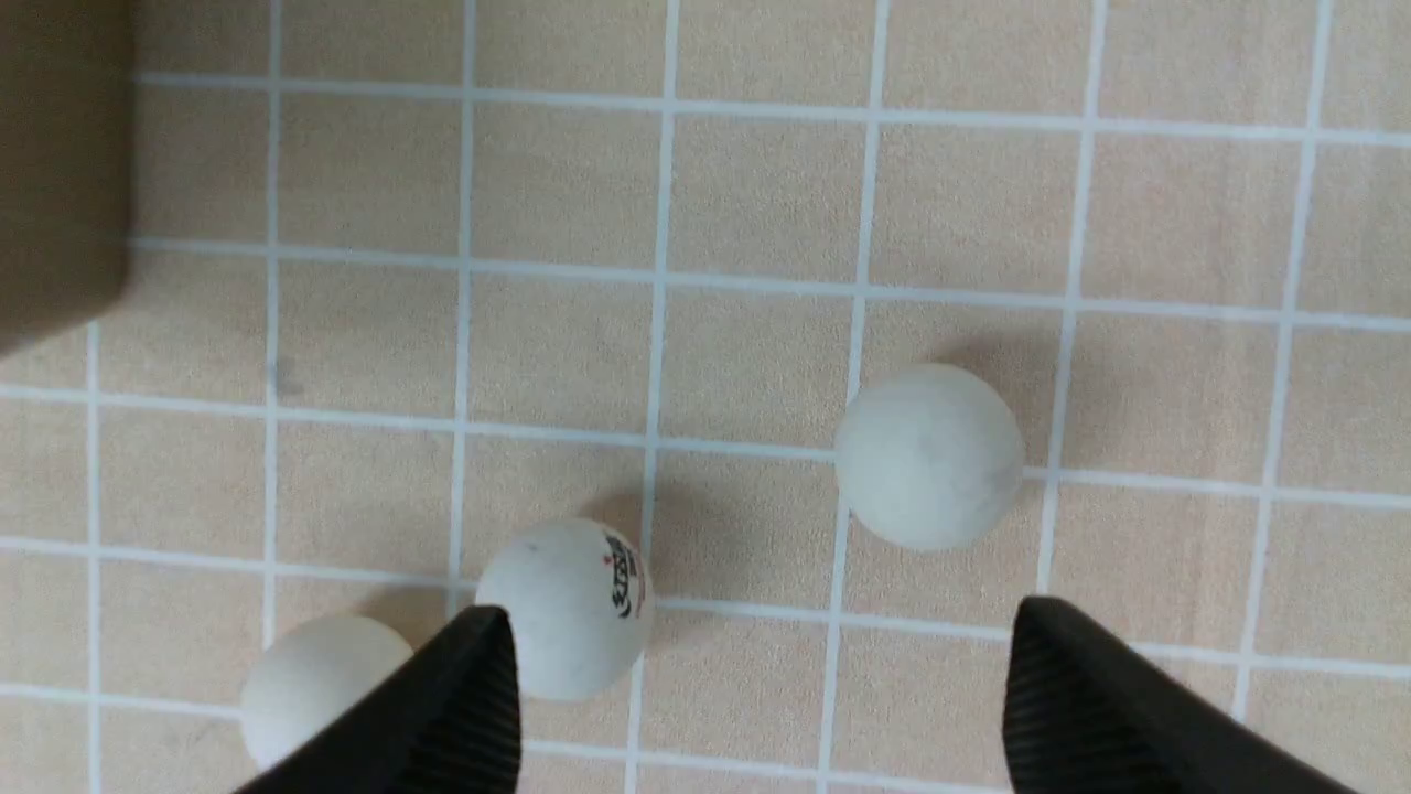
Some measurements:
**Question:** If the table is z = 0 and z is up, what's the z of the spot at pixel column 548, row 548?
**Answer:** 3.1 centimeters

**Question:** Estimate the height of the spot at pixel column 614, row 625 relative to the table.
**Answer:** 3.4 centimeters

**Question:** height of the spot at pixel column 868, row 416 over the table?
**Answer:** 2.9 centimeters

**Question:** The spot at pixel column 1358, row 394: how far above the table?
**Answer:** 0.0 centimeters

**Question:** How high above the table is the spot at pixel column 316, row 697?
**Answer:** 3.6 centimeters

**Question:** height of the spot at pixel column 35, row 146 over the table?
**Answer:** 4.6 centimeters

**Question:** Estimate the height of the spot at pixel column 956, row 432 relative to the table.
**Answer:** 3.7 centimeters

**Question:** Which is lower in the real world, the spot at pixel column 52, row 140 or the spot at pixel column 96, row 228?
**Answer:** the spot at pixel column 96, row 228

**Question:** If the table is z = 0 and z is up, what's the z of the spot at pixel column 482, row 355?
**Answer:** 0.0 centimeters

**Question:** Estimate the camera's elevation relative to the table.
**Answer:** 23.7 centimeters

